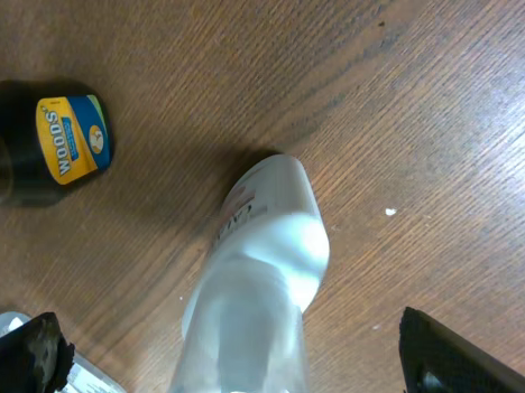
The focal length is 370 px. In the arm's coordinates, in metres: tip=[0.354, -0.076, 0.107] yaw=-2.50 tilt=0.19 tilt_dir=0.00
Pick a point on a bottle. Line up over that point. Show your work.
Bottle: pixel (252, 292)
Going straight down, the gripper lands at: (215, 333)
Error right in the image ≈ 0.009 m
Error up in the image ≈ 0.010 m
Image right, in the arm's axes = (cos(yaw), sin(yaw)) = (cos(-2.50), sin(-2.50)) = (-0.801, -0.598)
Image up, in the arm's axes = (-sin(yaw), cos(yaw)) = (0.598, -0.801)
Move = error right × image right + error up × image up = 0.009 × (-0.801, -0.598) + 0.010 × (0.598, -0.801) = (-0.001, -0.013) m
New position = tip + move = (0.354, -0.076) + (-0.001, -0.013) = (0.353, -0.089) m
Distance to move = √((-0.001)² + (-0.013)²) = 0.013 m
Lined up before moving (within 0.02 m)? 0.013 < 0.02, so yes
